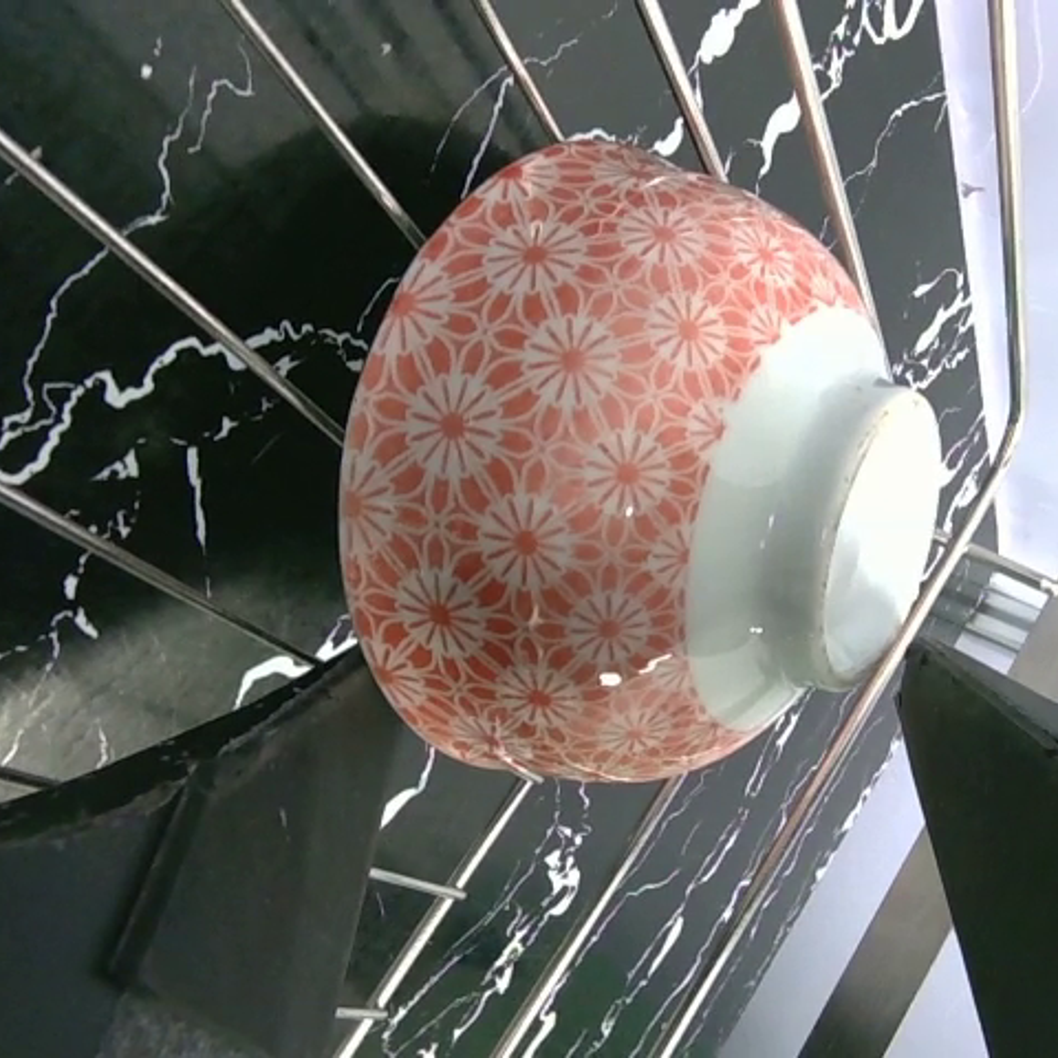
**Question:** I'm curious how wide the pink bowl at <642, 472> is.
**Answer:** Roughly 8.4 cm.

